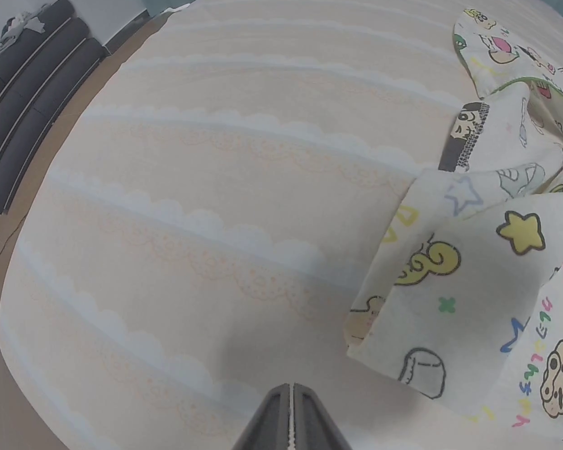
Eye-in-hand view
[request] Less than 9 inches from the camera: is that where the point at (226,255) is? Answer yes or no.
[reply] yes
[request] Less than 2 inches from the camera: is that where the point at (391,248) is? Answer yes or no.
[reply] no
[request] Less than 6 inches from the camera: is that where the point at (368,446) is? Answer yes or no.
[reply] yes
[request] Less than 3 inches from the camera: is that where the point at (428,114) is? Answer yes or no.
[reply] no
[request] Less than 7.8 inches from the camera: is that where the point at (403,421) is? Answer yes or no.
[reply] yes
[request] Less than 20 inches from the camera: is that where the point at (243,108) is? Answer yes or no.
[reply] yes
